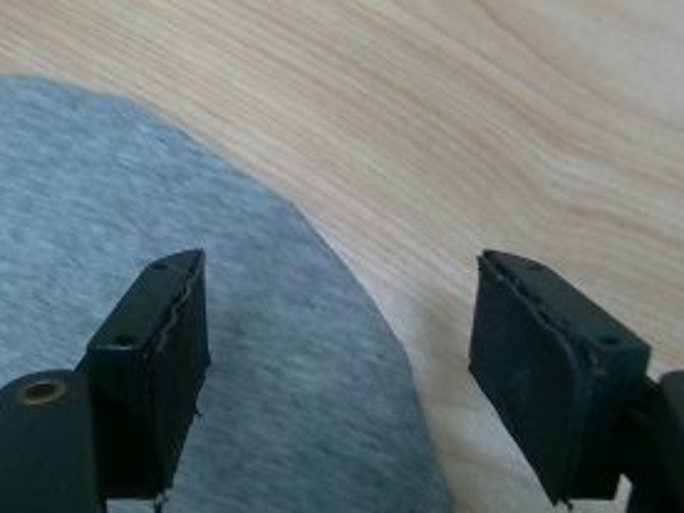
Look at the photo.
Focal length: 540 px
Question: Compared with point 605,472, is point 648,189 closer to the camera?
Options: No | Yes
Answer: No

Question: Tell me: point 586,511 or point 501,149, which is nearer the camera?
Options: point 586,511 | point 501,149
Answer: point 586,511

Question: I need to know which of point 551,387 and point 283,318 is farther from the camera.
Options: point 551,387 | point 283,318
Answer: point 283,318

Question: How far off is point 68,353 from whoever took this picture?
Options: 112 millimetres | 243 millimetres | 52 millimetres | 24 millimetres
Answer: 112 millimetres

